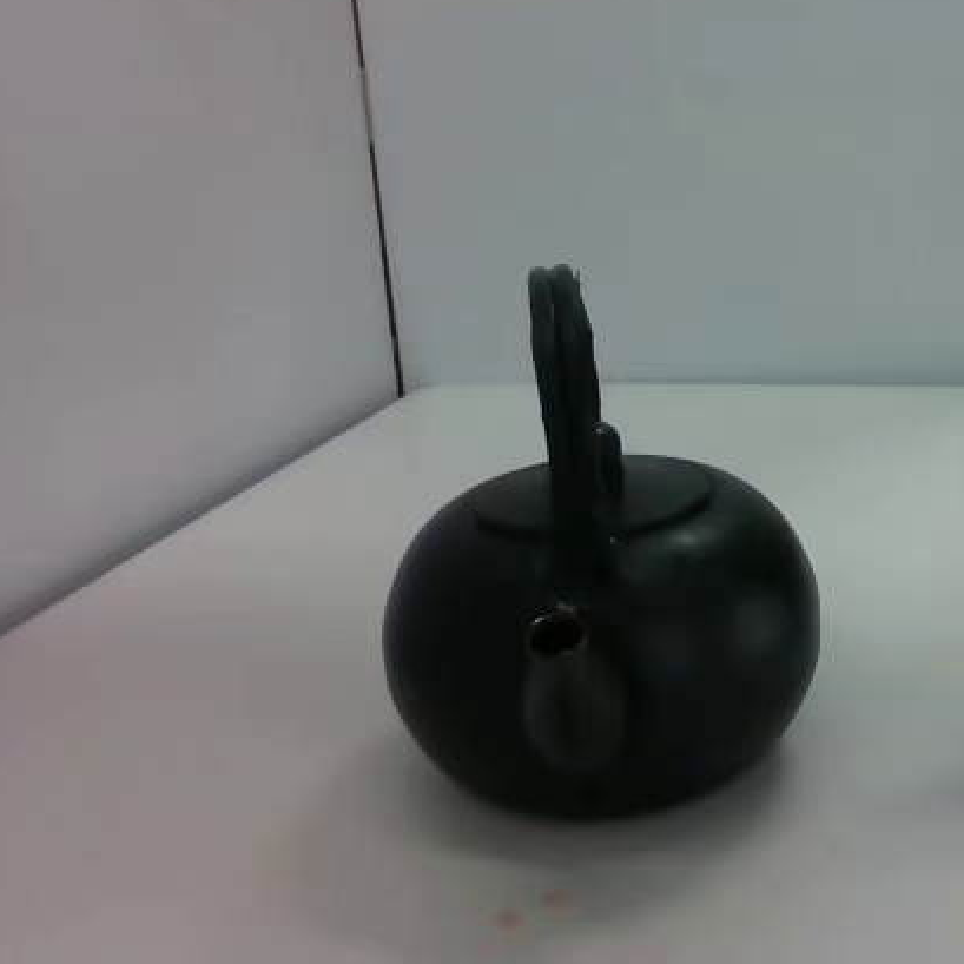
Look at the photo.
Physically, the spout located at (x=576, y=694) is about 4.1 centimeters in length.
From the lens, the arched handle located at (x=580, y=444) is about 40.0 centimeters away.
The estimated width of the spout located at (x=576, y=694) is 2.4 centimeters.
Measured from the camera, the spout located at (x=576, y=694) is 35.9 centimeters away.
The distance between the lens and the teapot located at (x=602, y=621) is 36.8 centimeters.
